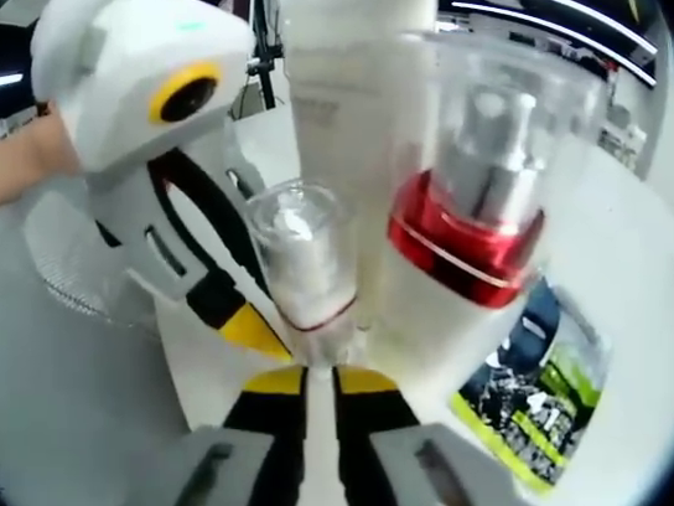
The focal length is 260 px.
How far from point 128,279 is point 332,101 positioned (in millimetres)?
280

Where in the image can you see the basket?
[40,361]

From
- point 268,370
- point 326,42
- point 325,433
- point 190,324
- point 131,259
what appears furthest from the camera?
point 190,324

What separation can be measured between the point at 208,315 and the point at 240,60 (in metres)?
0.10

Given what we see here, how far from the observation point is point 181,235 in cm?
10.0

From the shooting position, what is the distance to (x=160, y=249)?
93 millimetres

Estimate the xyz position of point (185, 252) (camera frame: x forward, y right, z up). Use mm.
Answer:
(100, -66, 0)

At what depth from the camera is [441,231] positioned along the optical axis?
5.2 centimetres

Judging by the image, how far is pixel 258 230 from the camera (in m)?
0.07

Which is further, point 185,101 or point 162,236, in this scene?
point 162,236

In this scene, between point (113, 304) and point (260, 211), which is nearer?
point (260, 211)

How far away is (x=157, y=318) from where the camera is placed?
18.0 centimetres

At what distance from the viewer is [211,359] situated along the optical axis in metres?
0.16

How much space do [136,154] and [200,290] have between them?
6.4cm

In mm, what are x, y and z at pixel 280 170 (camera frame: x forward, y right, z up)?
(328, -74, 109)

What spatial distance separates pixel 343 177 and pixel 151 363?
0.664 ft

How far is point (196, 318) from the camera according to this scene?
0.597 feet

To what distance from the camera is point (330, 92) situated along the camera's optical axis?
0.06 meters

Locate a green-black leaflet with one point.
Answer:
(529, 387)
